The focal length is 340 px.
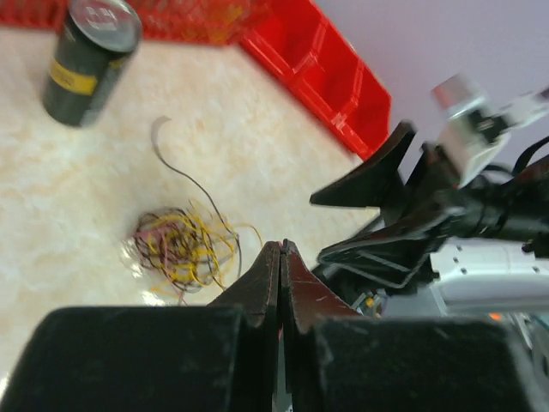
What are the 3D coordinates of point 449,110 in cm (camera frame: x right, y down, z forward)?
(12.1, -6.9, 23.7)

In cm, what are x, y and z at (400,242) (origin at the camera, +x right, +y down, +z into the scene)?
(10.1, 3.0, 27.8)

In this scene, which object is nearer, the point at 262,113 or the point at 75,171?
the point at 75,171

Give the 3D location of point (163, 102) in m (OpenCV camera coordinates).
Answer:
(-0.157, -0.141, 0.454)

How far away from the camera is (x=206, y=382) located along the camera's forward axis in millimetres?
30

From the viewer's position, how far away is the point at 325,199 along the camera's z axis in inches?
14.29

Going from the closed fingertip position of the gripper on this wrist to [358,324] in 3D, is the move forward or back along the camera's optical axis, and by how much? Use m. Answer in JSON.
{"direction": "back", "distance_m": 0.116}

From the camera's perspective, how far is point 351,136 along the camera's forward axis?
2.245ft

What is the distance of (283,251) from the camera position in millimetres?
129

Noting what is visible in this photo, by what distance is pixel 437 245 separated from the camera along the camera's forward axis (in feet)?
0.876

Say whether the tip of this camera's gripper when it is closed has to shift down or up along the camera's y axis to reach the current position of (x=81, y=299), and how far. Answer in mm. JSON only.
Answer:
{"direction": "down", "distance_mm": 73}

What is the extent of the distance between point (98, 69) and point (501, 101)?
0.708m

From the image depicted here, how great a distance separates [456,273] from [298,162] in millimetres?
315

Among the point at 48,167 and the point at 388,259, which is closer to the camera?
the point at 388,259

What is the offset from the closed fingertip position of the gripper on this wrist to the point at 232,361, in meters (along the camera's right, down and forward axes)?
(-0.006, -0.003, -0.115)

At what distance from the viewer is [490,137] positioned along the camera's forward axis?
0.239 metres

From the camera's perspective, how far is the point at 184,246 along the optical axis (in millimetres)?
383

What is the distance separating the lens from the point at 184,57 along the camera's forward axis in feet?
1.635

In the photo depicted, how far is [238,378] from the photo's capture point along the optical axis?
40 millimetres

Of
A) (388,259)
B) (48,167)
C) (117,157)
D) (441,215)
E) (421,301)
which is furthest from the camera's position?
(421,301)

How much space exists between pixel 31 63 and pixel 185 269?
0.277 metres

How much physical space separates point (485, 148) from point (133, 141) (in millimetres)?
373

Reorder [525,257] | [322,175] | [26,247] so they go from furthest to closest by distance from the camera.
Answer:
[322,175] > [525,257] > [26,247]

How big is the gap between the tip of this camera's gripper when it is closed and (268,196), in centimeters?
39.5

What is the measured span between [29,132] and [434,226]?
1.287 ft

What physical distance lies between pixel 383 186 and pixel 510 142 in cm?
49.0

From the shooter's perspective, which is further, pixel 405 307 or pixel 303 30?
pixel 405 307
